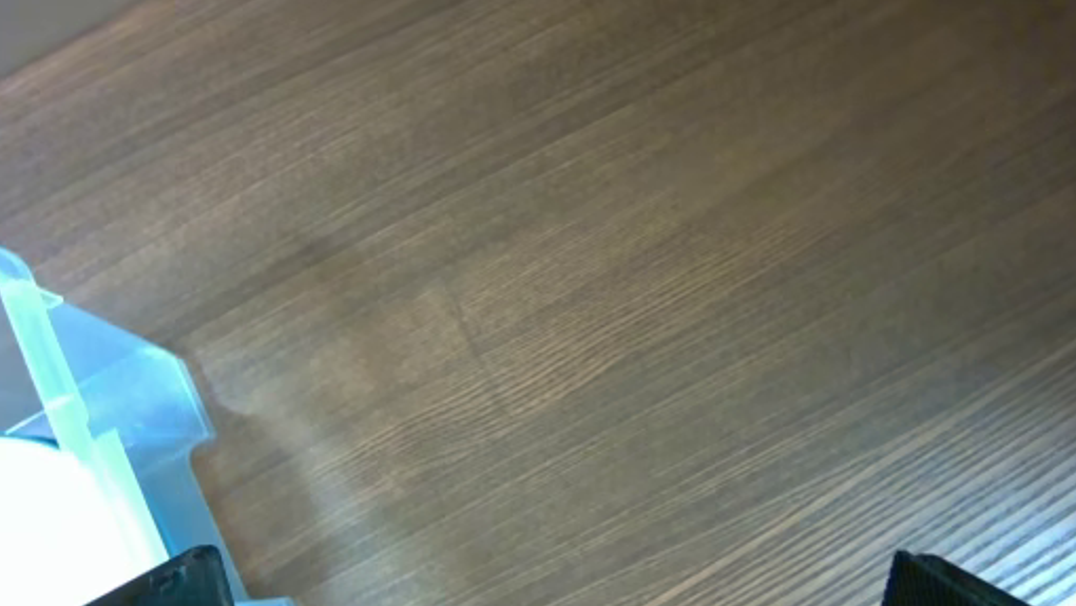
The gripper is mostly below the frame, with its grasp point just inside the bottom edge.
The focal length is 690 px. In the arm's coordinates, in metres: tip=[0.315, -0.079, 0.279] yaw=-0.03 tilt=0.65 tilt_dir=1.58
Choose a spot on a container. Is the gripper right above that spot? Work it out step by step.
Container: at (43, 389)
Spot straight below the gripper: (595, 510)
Offset right in the picture ≈ -0.220 m
Offset up in the picture ≈ 0.049 m
Picture right, in the arm's axes = (cos(yaw), sin(yaw)) = (cos(-0.03), sin(-0.03)) = (1.000, -0.030)
Picture up, in the arm's axes = (-sin(yaw), cos(yaw)) = (0.030, 1.000)
Move = offset right × picture right + offset up × picture up = -0.220 × (1.000, -0.030) + 0.049 × (0.030, 1.000) = (-0.219, 0.056) m
Target = tip + move = (0.315, -0.079) + (-0.219, 0.056) = (0.096, -0.023) m
Distance to move = √((-0.219)² + 0.056²) = 0.226 m
Lined up (within 0.02 m)? 0.226 ≥ 0.02, so no
